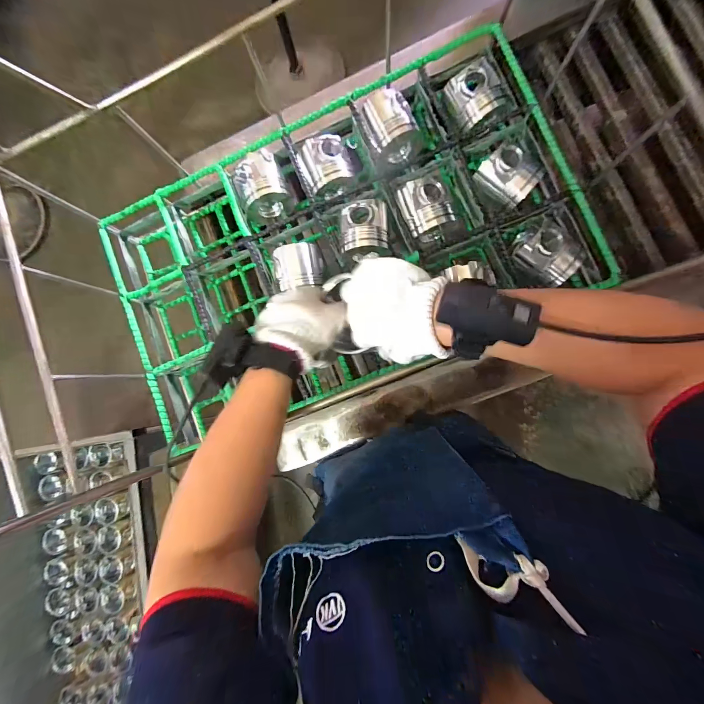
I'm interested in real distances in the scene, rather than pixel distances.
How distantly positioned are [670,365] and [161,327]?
76.7 cm

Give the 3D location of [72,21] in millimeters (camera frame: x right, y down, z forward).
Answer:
(-1252, -1478, 1377)

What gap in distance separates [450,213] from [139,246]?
65.0 centimetres

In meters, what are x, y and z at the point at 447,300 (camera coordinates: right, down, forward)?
(0.070, -0.038, 0.224)

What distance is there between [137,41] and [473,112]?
6.278 ft

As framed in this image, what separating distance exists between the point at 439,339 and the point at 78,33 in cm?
226.9

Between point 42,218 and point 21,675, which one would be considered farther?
point 42,218

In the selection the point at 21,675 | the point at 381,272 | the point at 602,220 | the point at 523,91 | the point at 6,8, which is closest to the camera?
the point at 381,272

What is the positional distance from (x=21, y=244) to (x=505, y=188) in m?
2.024

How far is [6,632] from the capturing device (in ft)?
3.411

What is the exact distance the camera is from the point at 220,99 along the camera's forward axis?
1561mm

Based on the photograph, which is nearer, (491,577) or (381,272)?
(491,577)

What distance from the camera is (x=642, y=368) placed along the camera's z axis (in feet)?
0.744

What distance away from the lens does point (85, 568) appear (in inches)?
46.33

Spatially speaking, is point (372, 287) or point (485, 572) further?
point (372, 287)

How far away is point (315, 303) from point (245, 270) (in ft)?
1.217

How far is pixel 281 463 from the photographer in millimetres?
603

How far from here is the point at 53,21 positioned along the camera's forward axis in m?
1.354

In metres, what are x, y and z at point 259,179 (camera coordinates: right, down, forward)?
(-0.171, -0.318, 0.569)

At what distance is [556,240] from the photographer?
0.486 metres

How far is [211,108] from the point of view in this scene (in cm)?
157.1

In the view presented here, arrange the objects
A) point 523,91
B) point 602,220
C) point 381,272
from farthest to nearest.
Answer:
1. point 602,220
2. point 523,91
3. point 381,272

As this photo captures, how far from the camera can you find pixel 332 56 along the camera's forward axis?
1361mm
